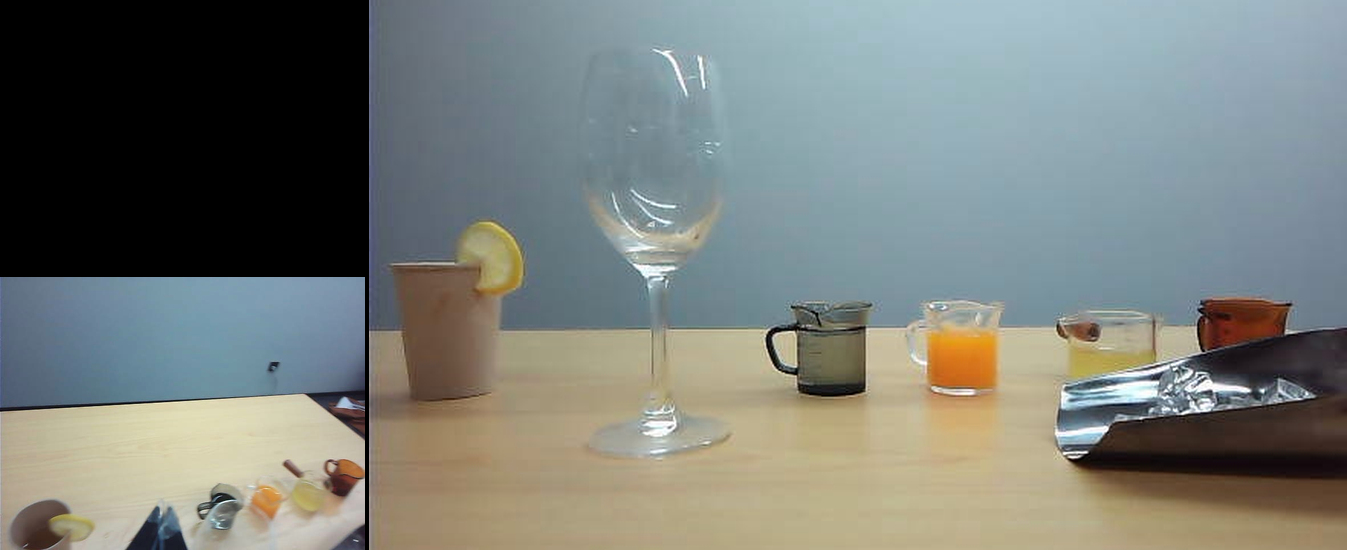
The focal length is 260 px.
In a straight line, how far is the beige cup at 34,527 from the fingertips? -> About 14.0 in
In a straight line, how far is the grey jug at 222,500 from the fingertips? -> About 15.0 in
